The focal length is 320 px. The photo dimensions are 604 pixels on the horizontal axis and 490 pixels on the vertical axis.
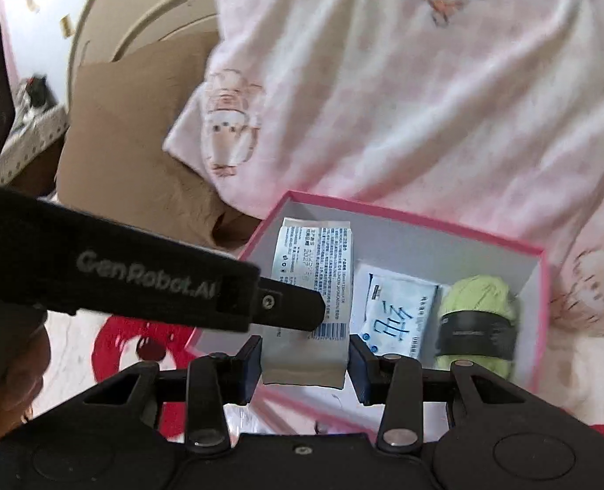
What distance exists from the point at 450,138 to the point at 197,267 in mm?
285

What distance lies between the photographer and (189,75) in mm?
413

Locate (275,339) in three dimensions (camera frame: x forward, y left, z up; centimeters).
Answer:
(12.8, 1.1, -3.8)

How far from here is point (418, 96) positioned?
0.275 m

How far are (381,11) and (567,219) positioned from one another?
26.4cm

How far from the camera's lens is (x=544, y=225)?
254mm

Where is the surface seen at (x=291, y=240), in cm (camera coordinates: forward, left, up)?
(15.5, 0.5, 0.2)

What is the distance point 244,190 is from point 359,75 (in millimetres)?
202

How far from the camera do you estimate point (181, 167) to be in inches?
17.77

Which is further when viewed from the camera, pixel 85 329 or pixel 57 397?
pixel 85 329

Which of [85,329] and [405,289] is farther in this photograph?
[85,329]

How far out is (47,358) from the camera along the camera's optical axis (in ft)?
0.263

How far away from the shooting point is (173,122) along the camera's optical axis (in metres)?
0.432

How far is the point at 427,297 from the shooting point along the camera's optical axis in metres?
0.347

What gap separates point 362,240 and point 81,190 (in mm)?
617

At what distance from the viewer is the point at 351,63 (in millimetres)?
285

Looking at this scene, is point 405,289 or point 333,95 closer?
point 333,95

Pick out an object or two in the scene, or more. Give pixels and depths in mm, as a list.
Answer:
- green yarn ball (479, 308): 265 mm
- pink box (417, 220): 308 mm
- brown pillow (132, 119): 478 mm
